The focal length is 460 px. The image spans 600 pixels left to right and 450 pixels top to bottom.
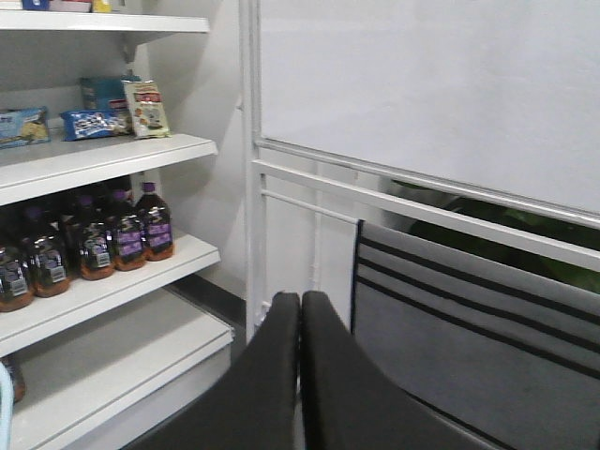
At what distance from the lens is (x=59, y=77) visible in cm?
123.7

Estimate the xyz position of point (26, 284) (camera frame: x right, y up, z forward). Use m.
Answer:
(-0.586, -0.162, 1.004)

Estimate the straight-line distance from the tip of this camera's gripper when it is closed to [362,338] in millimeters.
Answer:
810

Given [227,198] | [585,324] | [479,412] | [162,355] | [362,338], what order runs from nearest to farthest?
1. [585,324]
2. [479,412]
3. [362,338]
4. [162,355]
5. [227,198]

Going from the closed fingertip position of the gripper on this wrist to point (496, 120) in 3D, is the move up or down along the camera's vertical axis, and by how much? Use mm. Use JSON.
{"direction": "up", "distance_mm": 154}

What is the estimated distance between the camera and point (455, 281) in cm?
69.6

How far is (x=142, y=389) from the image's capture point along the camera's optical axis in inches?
45.02

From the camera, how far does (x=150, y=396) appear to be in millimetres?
1175

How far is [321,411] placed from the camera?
0.227ft

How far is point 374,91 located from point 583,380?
50.7cm

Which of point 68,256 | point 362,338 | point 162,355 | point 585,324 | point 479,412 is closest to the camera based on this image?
point 585,324

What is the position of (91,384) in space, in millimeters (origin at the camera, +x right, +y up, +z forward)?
(-502, -423, 1126)

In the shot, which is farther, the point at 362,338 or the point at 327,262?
the point at 327,262

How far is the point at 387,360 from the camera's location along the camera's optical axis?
83.2 cm

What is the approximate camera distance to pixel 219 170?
1383 mm

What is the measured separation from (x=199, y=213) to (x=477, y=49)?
1039 mm

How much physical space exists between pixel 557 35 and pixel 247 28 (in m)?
0.51

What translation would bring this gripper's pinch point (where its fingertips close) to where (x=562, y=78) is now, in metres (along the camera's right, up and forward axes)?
(0.328, 0.194, 0.465)

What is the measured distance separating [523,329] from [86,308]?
0.87m

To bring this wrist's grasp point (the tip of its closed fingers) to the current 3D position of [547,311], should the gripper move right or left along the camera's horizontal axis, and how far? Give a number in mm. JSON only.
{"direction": "right", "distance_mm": 323}

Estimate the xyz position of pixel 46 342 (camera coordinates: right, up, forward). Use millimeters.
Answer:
(-684, -360, 1262)

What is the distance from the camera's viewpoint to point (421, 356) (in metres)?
0.77

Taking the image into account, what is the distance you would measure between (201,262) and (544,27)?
0.99 metres

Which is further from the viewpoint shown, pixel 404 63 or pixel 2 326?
pixel 2 326

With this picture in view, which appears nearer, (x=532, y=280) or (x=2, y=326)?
(x=532, y=280)

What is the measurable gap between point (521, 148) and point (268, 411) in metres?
0.66

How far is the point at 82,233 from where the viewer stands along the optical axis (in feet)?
3.54
